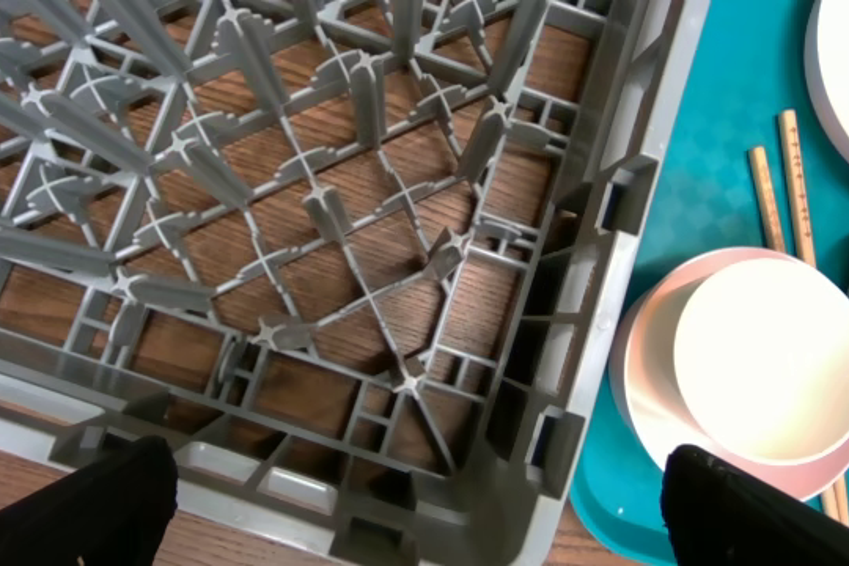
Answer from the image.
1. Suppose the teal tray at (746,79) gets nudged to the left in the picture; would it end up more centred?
yes
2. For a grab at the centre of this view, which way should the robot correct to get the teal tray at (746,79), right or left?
right
